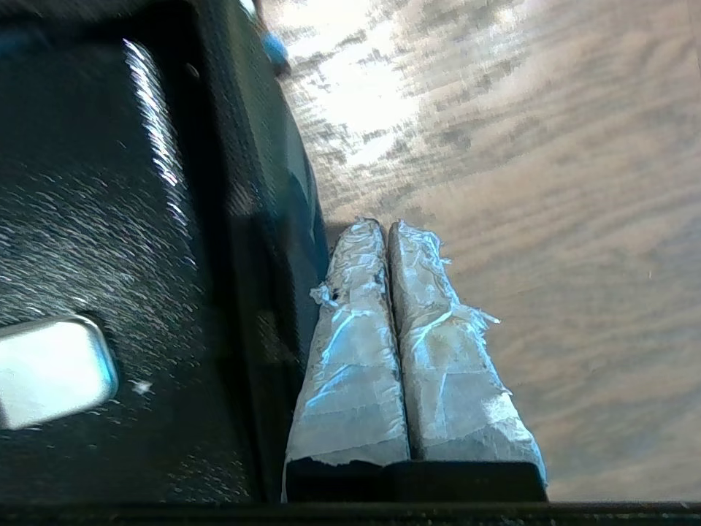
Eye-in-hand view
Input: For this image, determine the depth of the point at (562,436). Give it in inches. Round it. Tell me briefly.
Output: The depth is 12 inches.
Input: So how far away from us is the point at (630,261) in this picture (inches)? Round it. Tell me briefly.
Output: 11 inches or so.
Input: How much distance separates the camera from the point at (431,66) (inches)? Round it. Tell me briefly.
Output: 10 inches from the camera.
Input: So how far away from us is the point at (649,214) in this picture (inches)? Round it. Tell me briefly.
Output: 11 inches or so.
